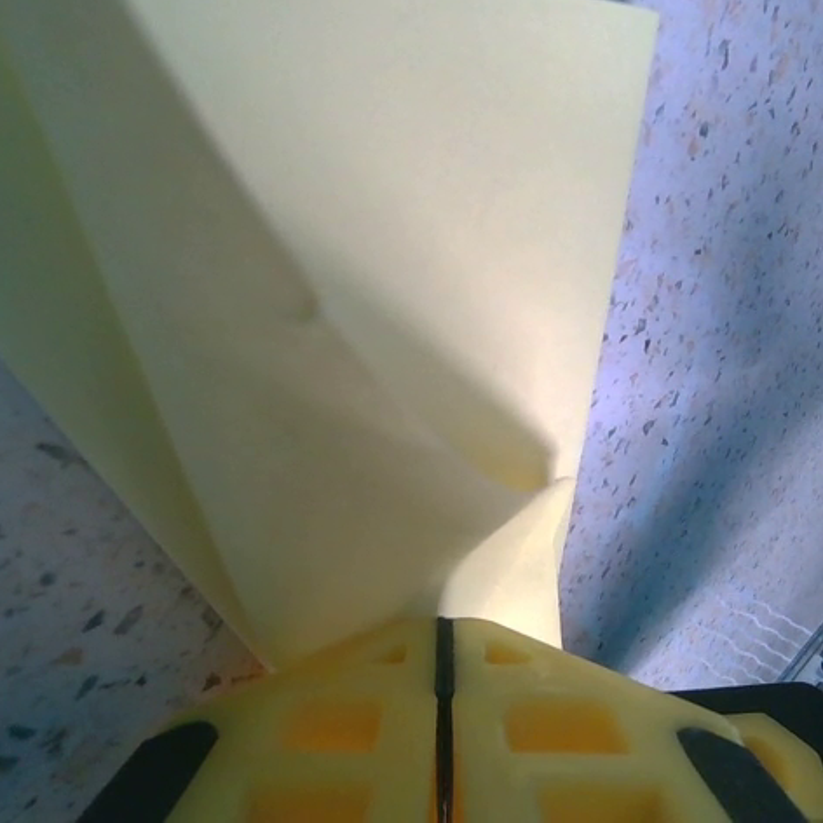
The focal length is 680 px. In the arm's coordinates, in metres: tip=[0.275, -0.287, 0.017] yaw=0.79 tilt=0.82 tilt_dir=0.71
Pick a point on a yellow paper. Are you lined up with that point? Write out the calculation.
Yellow paper: pixel (386, 283)
Spot straight below the gripper: (409, 625)
Gap right in the image ~ -0.003 m
Gap up in the image ~ 0.052 m
Image right, in the arm's axes = (cos(yaw), sin(yaw)) = (cos(0.79), sin(0.79)) = (0.704, 0.710)
Image up, in the arm's axes = (-sin(yaw), cos(yaw)) = (-0.710, 0.704)
Move = gap right * image right + gap up * image up = -0.003 * (0.704, 0.710) + 0.052 * (-0.710, 0.704) = (-0.039, 0.034) m
Goal = tip + move = (0.275, -0.287) + (-0.039, 0.034) = (0.236, -0.253) m
Distance to move = sqrt((-0.039)**2 + 0.034**2) = 0.052 m
Lined up (within 0.02 m)? 0.052 >= 0.02, so no
